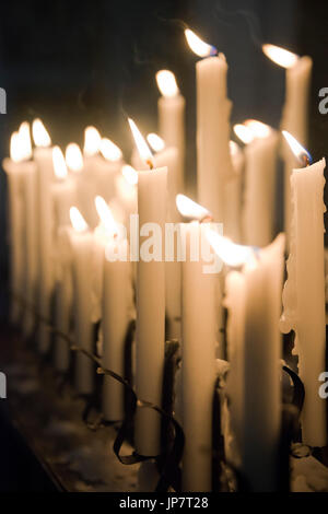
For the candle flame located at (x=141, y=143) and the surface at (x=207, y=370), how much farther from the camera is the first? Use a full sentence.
The additional distance from the camera to the candle flame located at (x=141, y=143), beyond the surface at (x=207, y=370), is 8.2 centimeters.
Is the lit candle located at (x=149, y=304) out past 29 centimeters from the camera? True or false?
True.
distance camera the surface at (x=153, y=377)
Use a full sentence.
The z-distance from the camera to the surface at (x=153, y=377) is 58.5 centimeters.
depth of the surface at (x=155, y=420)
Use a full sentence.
Seen from the camera, the surface at (x=155, y=420) lies at a depth of 58.7 centimeters.
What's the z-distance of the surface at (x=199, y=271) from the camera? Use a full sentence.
From the lens, the surface at (x=199, y=271) is about 53.3 centimeters away.
